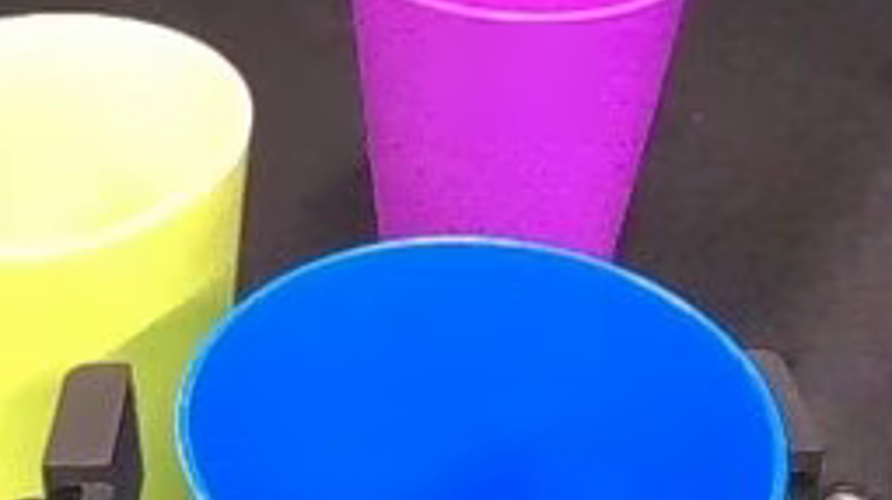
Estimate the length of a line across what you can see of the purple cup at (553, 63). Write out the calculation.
True size ≈ 5.3 cm
Opposite edges: (359, 47), (665, 73)
Size in the image = √((665 − 359)² + (73 − 47)²) = 307 px
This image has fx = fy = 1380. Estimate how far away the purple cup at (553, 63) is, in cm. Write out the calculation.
Depth = focal length × true size / size in the image = 1380 × 5.3 / 307 = 23.8 cm
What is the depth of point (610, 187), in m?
0.248
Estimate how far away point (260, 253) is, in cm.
30.0
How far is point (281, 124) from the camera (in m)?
0.347
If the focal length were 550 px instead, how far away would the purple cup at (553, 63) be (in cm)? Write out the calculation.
Depth = focal length × true size / size in the image = 550 × 5.3 / 307 = 9.5 cm
